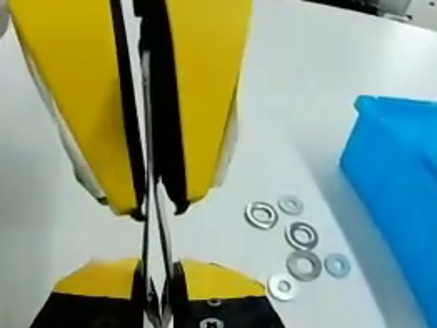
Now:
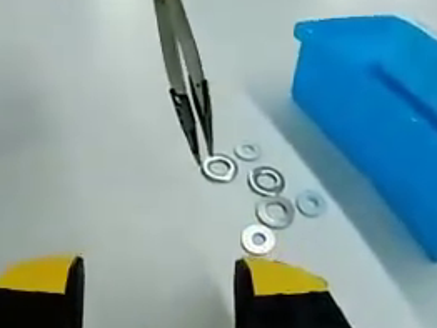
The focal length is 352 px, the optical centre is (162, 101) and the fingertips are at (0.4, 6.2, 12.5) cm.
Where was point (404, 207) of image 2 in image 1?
[420, 284]
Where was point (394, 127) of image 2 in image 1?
[426, 209]
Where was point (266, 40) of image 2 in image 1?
[325, 106]
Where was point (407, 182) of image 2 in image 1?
[428, 261]
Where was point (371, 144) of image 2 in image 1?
[402, 219]
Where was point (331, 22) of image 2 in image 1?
[388, 100]
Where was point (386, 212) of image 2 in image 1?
[402, 286]
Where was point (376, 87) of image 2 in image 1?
[417, 168]
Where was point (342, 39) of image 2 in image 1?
[395, 117]
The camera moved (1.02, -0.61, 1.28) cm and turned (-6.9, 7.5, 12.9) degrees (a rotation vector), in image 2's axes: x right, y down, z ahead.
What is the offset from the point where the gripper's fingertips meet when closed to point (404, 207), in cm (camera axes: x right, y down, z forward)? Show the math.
In image 1: (420, 284)
Lens distortion: too large to triangulate
Estimated depth ≈ 14.5 cm
Right of the camera ≈ 12.6 cm
Down from the camera ≈ 5.5 cm
From the fingertips = (right, down, depth) − fingertips = (12.6, 5.5, 14.5) − (0.4, 6.2, 12.5) = (12.2, -0.7, 2.0) cm
Would closing now pinch that exact spot? no
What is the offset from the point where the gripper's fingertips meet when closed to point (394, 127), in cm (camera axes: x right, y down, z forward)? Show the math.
In image 1: (426, 209)
Lens distortion: too large to triangulate
Estimated depth ≈ 14.7 cm
Right of the camera ≈ 11.5 cm
Down from the camera ≈ 1.3 cm
From the fingertips = (right, down, depth) − fingertips = (11.5, 1.3, 14.7) − (0.4, 6.2, 12.5) = (11.1, -4.9, 2.2) cm
Would closing now pinch that exact spot? no
